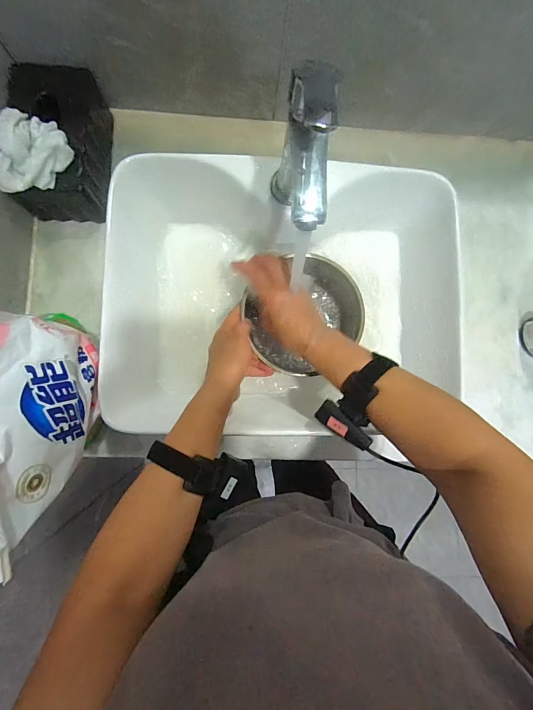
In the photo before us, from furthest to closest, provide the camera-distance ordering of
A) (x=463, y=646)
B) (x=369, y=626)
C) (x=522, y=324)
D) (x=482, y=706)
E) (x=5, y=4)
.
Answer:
(x=522, y=324), (x=5, y=4), (x=369, y=626), (x=463, y=646), (x=482, y=706)

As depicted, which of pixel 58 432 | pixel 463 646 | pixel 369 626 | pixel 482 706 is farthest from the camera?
pixel 58 432

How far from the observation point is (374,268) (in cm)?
55.4

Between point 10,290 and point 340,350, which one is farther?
point 10,290

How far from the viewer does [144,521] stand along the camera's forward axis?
0.993 feet

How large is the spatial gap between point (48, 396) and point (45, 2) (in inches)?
20.22

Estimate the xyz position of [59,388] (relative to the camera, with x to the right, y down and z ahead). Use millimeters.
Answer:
(-228, 37, 368)

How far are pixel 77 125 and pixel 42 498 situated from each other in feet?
1.657

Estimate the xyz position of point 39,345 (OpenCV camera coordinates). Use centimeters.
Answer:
(-23.8, -1.0, 35.0)

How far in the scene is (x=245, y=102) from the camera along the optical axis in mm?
535

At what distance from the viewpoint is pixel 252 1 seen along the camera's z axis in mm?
442

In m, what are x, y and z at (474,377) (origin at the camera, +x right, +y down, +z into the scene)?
(0.367, 0.040, 0.589)

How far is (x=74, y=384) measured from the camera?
0.385 metres

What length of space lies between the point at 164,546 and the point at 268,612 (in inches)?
4.66

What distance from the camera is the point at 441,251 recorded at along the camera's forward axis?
48.4cm

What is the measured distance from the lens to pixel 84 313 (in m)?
0.538

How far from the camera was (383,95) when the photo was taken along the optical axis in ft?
1.683

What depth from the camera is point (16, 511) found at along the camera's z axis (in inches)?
12.31

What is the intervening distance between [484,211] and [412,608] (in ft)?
2.180

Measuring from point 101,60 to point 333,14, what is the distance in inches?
13.08

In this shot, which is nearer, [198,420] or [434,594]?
[434,594]

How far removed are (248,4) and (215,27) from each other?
5.4 cm

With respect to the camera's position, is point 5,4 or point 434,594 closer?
point 434,594
